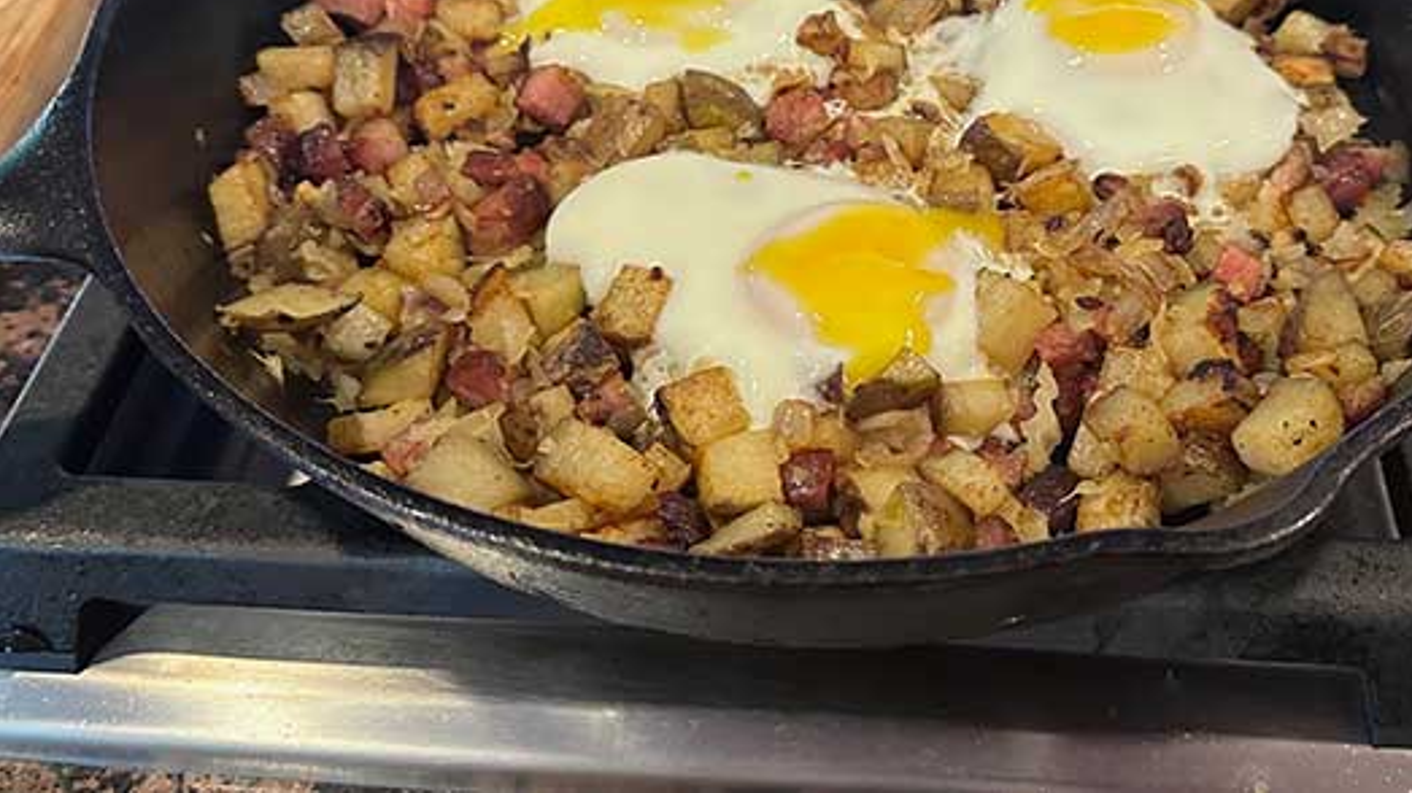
### how big is the browned potato piece located at (284, 308) lengthwise
In centimeters, please. Answer in a sentence.
From one end to the other, the browned potato piece located at (284, 308) is roughly 2.7 centimetres.

### how big is the fried egg located at (781, 271) lengthwise
In centimeters, please. Answer in a sentence.
From one end to the other, the fried egg located at (781, 271) is roughly 9.4 centimetres.

### Find the depth of the fried egg located at (781, 271). In centimeters, please. Answer in a sentence.
The distance between the lens and the fried egg located at (781, 271) is 53.3 centimetres.

### What is the Euclidean distance between the fried egg located at (781, 271) and the browned potato piece located at (284, 308)? In centimeters, please. Answer in a sentence.
The estimated distance from the browned potato piece located at (284, 308) to the fried egg located at (781, 271) is 10.7 centimetres.

